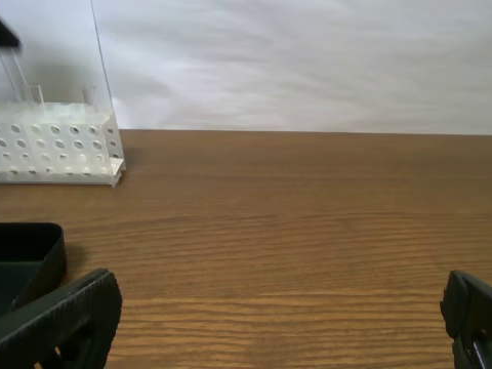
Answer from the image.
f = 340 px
Which way must you shift to be aligned with the white rack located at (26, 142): left or right?
Answer: Left.
Work out how far left or right the tray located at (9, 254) is from the claw. Say it as you would aloud.
Answer: Left: twenty-six centimetres.
Question for the scene: gripper goes 40 centimetres ahead in its facing direction — is the tray still beyond it? Reply YES or NO.
Answer: NO.
I want to know how far the white rack is from the camera. Say it as you would aloud.
Answer: Forty-one centimetres.
